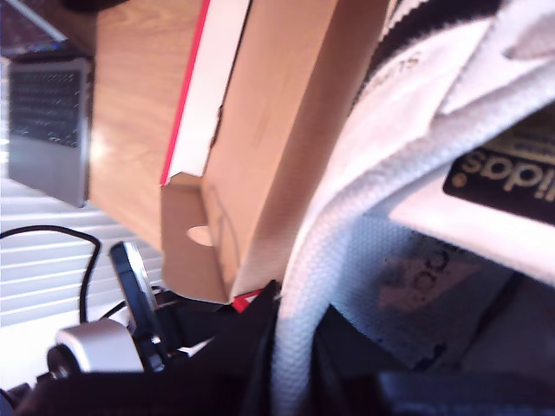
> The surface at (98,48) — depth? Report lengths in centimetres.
roughly 59.7 cm
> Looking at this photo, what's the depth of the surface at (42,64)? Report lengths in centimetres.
roughly 65.1 cm
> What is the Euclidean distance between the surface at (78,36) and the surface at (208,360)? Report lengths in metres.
roughly 0.634 m
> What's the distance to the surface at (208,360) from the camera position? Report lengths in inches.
roughly 3.2 in
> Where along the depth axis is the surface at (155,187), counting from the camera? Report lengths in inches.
roughly 20.1 in
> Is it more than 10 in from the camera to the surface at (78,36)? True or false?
true
